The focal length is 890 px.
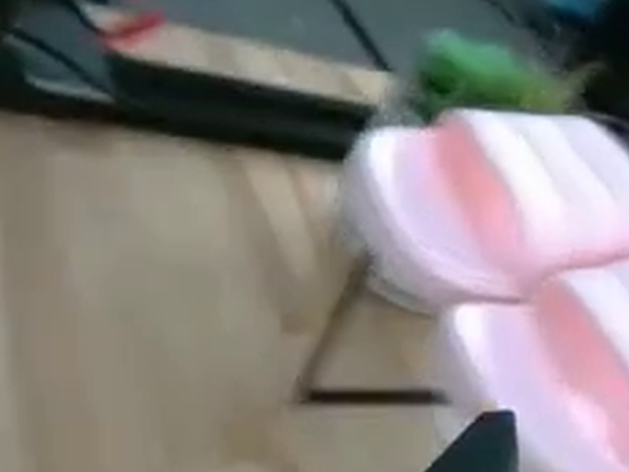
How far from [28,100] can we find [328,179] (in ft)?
0.696

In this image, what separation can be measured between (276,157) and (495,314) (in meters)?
0.424

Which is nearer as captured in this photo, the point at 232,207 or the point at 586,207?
the point at 586,207

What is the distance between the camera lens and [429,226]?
0.337 m

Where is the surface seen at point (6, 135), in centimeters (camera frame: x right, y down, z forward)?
(-18.8, -6.2, 62.7)

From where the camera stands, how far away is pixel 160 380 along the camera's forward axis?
19.48 inches

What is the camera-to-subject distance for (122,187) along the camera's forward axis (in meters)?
0.620

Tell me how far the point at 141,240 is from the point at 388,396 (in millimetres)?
179

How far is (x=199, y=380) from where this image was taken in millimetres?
503

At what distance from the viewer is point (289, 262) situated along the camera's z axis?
61.6 centimetres

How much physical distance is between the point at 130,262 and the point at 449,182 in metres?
0.256

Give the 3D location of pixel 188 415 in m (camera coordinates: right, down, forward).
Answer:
(-0.062, 0.093, 0.480)

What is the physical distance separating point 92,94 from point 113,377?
24.7 centimetres

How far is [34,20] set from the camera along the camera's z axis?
65.3 cm

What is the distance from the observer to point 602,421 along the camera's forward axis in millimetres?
290

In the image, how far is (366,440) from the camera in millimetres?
504

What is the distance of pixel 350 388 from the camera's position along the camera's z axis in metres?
0.534

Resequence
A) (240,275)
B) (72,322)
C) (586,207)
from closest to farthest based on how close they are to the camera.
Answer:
1. (586,207)
2. (72,322)
3. (240,275)

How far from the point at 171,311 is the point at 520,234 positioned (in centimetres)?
26.1

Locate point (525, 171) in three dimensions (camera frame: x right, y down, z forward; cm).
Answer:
(8.4, -2.6, 35.1)

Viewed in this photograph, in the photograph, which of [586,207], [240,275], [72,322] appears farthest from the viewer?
[240,275]

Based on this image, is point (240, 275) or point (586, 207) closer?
point (586, 207)
